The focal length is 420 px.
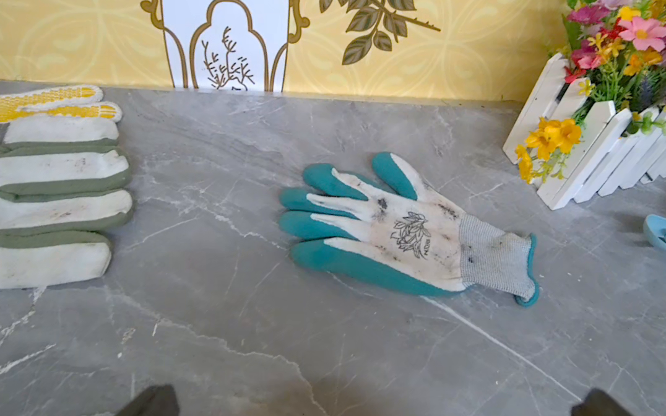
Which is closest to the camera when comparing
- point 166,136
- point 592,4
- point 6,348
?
point 6,348

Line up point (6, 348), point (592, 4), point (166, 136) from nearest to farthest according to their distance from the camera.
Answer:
point (6, 348) → point (592, 4) → point (166, 136)

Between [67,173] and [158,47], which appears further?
[158,47]

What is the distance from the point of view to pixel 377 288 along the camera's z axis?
0.337 m

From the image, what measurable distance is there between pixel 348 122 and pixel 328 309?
0.702 feet

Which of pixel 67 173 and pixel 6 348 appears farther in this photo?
pixel 67 173

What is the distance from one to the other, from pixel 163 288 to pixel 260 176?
4.95 inches

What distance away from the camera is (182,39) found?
1.463ft

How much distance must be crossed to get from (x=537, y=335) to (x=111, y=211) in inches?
13.69

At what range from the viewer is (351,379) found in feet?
0.962

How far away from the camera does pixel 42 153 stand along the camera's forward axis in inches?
13.87

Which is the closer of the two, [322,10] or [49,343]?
[49,343]

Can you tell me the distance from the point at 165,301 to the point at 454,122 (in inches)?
13.95

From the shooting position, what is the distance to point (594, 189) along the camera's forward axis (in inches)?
16.36

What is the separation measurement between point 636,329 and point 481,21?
1.121 ft

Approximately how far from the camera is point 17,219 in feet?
1.077

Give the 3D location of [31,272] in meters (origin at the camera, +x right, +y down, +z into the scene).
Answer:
(-0.207, 0.040, 0.309)

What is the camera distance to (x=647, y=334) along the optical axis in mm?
336

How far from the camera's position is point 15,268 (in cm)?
30.9

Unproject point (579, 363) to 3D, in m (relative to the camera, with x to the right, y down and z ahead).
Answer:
(0.192, 0.112, 0.315)

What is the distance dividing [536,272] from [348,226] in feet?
0.576

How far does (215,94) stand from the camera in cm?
46.1

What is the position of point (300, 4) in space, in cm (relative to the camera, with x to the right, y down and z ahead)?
(-3.3, -20.4, 43.1)
